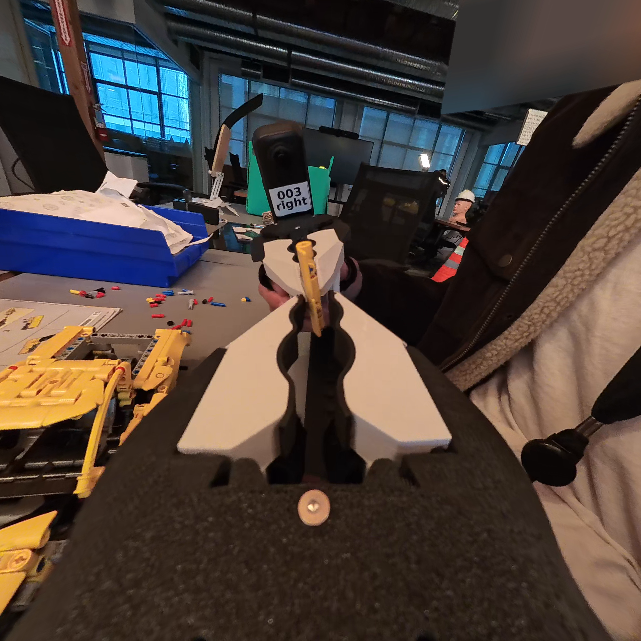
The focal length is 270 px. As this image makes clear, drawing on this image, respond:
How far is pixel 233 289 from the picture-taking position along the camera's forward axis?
0.52m

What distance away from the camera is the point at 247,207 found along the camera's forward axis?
1.34 meters

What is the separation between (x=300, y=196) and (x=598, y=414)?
291mm

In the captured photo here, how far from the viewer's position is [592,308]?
0.663 ft

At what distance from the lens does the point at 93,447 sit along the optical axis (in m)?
0.16

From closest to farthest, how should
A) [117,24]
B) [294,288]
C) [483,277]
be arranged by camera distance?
1. [294,288]
2. [483,277]
3. [117,24]

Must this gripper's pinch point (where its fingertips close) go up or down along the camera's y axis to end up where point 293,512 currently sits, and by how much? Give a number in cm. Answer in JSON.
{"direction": "down", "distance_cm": 5.0}

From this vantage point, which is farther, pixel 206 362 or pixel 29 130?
pixel 29 130

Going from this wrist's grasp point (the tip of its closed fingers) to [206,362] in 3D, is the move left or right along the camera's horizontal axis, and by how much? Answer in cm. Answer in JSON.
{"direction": "left", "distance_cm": 3.7}

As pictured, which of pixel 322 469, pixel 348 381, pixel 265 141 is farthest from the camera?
pixel 265 141

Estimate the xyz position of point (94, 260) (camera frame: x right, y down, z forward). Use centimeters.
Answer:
(-36.9, -9.7, 43.9)

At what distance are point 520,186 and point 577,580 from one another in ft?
1.03

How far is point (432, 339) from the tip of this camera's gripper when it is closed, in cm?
26.6

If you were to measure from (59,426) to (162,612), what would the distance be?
214 mm

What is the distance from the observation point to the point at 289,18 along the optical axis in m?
4.06

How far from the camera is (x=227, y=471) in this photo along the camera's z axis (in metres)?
0.06

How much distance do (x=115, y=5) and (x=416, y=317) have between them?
6170 mm

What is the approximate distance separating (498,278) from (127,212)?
0.59 meters

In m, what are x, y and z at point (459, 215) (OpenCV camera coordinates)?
(1.830, -1.381, 3.548)

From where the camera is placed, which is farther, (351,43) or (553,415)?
(351,43)

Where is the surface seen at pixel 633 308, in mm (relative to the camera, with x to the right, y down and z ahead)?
(212, -8, 182)

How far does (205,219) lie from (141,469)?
1109 mm

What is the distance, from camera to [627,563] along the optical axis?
18.2 cm

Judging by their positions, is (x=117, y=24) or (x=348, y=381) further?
(x=117, y=24)

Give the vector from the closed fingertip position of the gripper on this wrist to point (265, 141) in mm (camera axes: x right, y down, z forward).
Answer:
(-47, -136, 74)

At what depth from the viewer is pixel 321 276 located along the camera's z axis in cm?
16.6

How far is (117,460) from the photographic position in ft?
0.20
